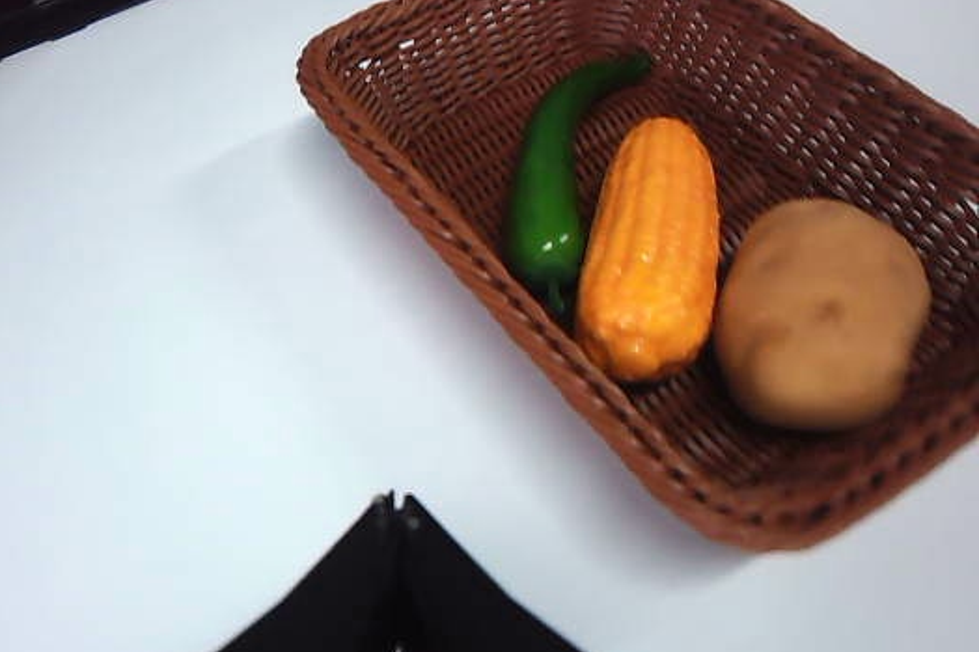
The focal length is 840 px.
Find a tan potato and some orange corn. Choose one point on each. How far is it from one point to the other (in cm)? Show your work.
Tan potato: pixel (821, 313), depth ≈ 26.6 cm
Orange corn: pixel (653, 248), depth ≈ 29.3 cm
Gap in the image plane ≈ 5.0 cm
Depth gap = 29.3 − 26.6 = 2.7 cm
Total distance = √(gap in the image plane² + depth gap²) = √(5.0² + 2.7²) = 5.7 cm
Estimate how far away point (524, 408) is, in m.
0.34
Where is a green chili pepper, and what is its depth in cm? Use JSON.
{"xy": [554, 172], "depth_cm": 34.8}
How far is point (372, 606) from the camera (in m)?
0.10
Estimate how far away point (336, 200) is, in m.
0.42
